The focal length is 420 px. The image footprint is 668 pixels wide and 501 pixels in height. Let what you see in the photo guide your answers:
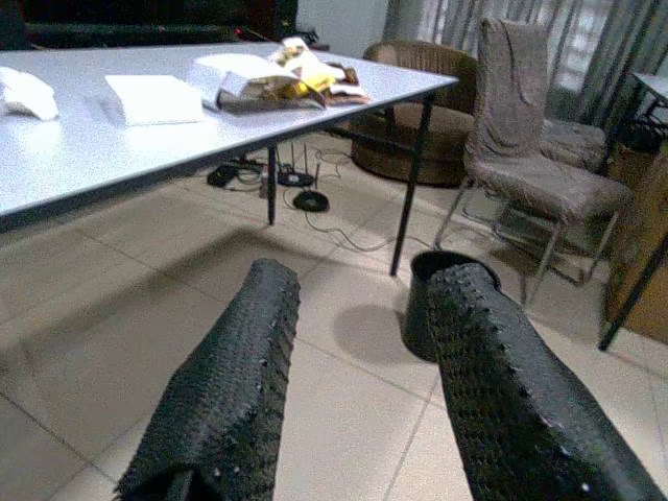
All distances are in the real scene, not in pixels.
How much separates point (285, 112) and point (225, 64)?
11.6cm

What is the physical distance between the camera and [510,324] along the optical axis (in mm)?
72

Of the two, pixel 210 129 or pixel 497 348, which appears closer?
pixel 497 348

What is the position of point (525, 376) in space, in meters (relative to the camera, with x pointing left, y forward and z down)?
(-0.028, 0.063, 0.019)

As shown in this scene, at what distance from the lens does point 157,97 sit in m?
0.57

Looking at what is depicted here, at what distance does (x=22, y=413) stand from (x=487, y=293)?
1.21m

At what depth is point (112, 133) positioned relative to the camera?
52.9 centimetres

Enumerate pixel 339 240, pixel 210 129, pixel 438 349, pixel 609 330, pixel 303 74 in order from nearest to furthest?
pixel 438 349
pixel 210 129
pixel 303 74
pixel 609 330
pixel 339 240

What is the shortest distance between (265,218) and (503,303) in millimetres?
1792

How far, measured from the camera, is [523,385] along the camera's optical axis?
0.06 m

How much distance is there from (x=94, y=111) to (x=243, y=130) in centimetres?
21.5

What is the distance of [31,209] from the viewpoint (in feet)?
1.19

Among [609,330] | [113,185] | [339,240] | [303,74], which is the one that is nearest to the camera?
[113,185]

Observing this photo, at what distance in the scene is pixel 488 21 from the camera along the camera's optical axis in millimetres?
1375

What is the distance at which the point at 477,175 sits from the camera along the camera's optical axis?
1.49m

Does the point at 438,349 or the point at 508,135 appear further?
the point at 508,135

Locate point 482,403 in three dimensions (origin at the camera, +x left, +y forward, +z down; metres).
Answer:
(-0.024, 0.068, 0.026)

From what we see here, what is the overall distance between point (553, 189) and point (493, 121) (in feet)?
1.09

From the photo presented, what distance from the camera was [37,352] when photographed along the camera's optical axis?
43.70 inches

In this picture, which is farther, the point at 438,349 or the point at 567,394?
the point at 438,349

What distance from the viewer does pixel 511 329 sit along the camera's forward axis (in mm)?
70

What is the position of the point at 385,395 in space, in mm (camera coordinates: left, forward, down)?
(-132, 1105, 390)
